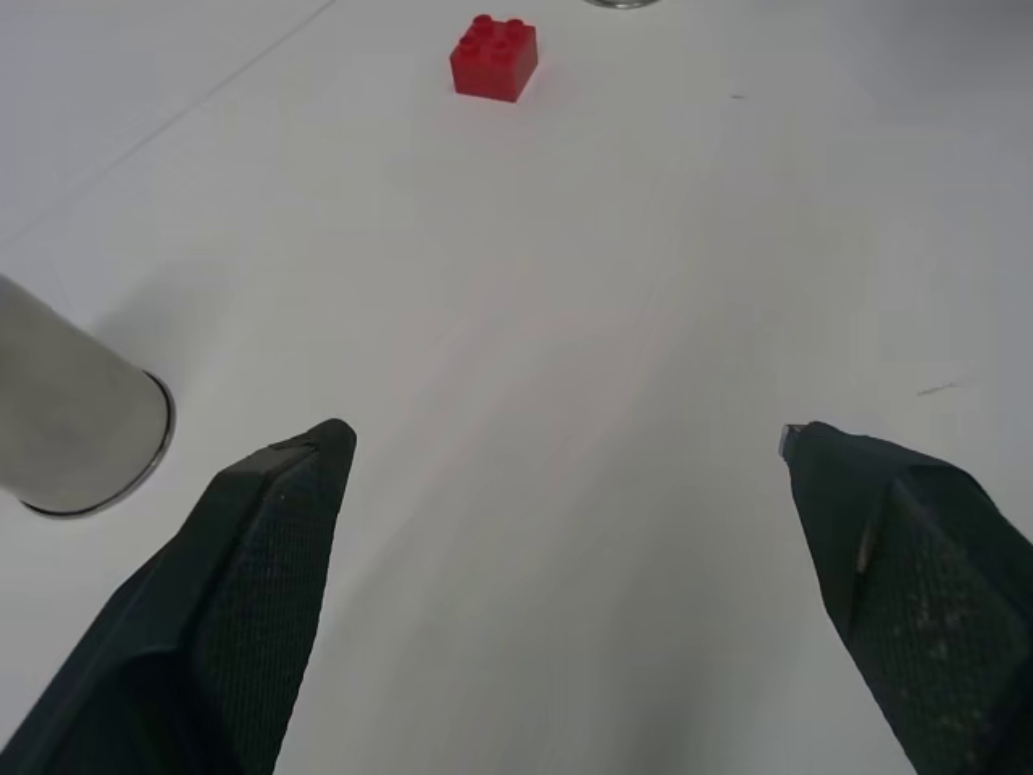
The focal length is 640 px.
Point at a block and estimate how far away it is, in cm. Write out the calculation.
Position in the image: (496, 58)
Endpoints: (452, 50), (536, 64)
Apparent span = sqrt((536 - 452)^2 + (64 - 50)^2) = 85 px
True span ≈ 3.9 cm
Depth = focal length * true span / apparent span = 640 * 3.9 / 85 = 29.4 cm
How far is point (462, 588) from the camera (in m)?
0.180
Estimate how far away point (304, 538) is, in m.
0.080
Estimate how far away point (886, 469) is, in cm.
7.4
